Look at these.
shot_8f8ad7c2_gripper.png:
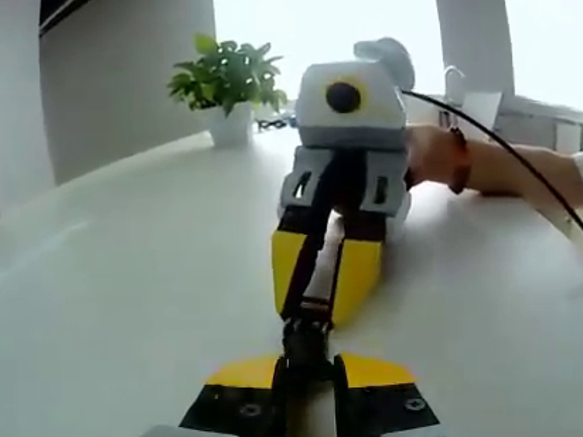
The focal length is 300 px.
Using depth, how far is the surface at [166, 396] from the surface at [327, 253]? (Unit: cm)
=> 15.6 centimeters
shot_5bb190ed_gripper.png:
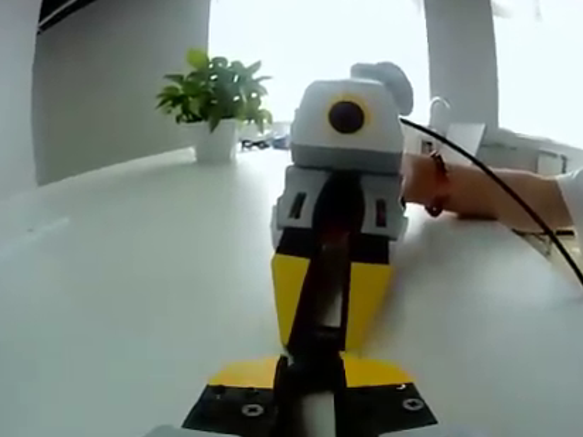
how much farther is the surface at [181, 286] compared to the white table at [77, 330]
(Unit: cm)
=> 5.9 centimeters
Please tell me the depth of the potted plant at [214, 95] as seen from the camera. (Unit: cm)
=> 78.4 centimeters
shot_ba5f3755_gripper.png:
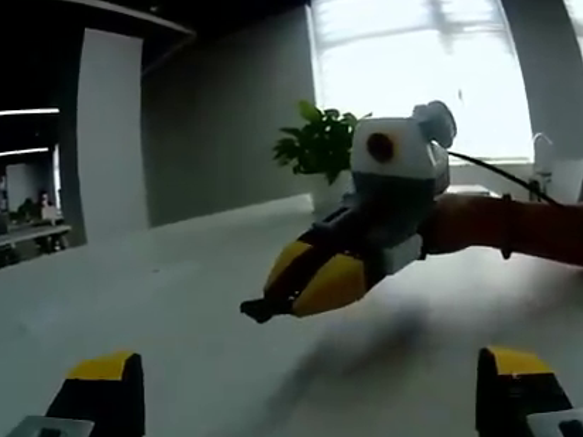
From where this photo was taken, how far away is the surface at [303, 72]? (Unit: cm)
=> 244.0 centimeters
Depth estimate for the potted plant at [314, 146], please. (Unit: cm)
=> 91.5 centimeters
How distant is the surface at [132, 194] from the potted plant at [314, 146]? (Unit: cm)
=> 237.6 centimeters
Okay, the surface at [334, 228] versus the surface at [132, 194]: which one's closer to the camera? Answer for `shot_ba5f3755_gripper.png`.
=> The surface at [334, 228]
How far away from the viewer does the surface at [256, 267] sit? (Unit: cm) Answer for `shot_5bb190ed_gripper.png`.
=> 23.1 centimeters
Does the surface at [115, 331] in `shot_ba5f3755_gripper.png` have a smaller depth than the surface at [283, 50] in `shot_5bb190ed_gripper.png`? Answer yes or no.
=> Yes
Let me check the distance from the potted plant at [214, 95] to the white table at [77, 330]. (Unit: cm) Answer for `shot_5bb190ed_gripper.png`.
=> 77.0 centimeters
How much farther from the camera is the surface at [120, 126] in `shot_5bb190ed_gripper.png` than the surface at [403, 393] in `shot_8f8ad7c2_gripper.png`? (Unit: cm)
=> 234.0 centimeters
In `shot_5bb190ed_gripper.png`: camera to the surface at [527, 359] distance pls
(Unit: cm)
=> 10.6 centimeters
